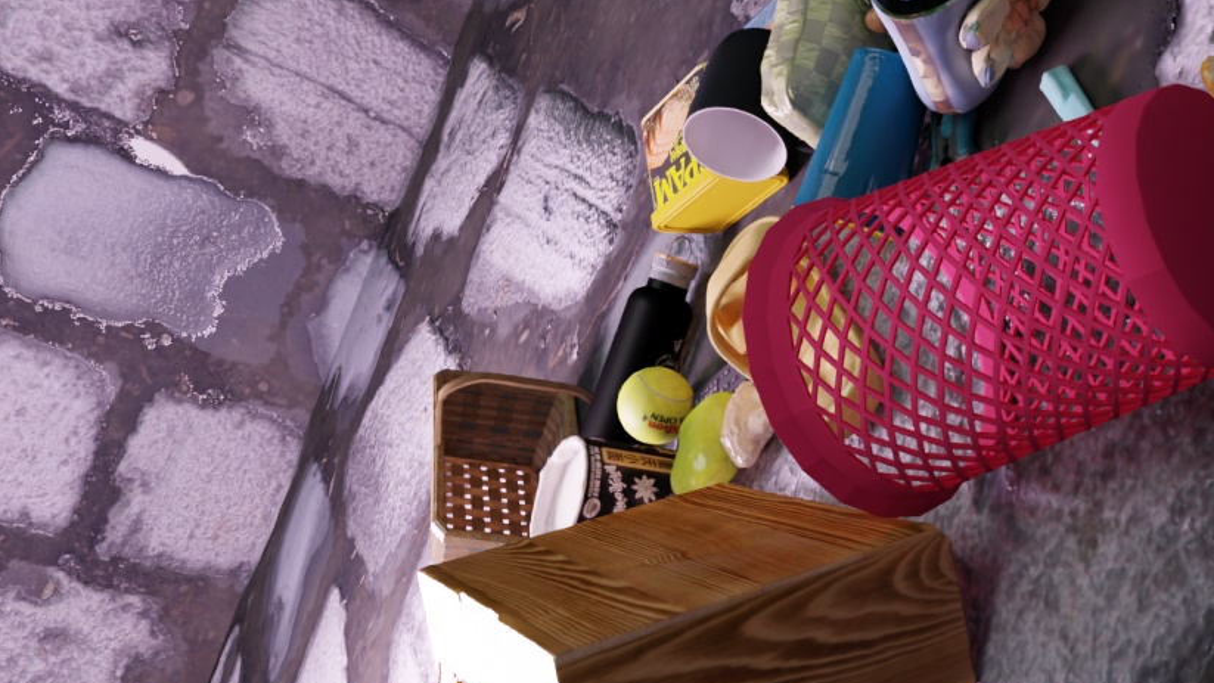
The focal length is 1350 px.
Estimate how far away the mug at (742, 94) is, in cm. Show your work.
Endpoints: (698, 82), (807, 152)
True size ≈ 10.3 cm
Size in pixels = sqrt((807 - 698)^2 + (152 - 82)^2) = 130 px
Distance = focal length * true size / size in pixels = 1350 * 10.3 / 130 = 107.0 cm
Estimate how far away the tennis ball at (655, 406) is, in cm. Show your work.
Endpoints: (655, 366), (655, 446)
True size ≈ 6.8 cm
Size in pixels = 446 - 366 = 80 px
Distance = focal length * true size / size in pixels = 1350 * 6.8 / 80 = 114.8 cm
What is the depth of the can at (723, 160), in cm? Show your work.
Endpoints: (699, 65), (699, 233)
True size ≈ 14.6 cm
Size in pixels = 233 - 65 = 168 px
Distance = focal length * true size / size in pixels = 1350 * 14.6 / 168 = 117.3 cm
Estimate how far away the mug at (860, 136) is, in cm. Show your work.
Endpoints: (873, 47), (810, 202)
True size ≈ 11.6 cm
Size in pixels = sqrt((873 - 810)^2 + (202 - 47)^2) = 167 px
Distance = focal length * true size / size in pixels = 1350 * 11.6 / 167 = 93.8 cm
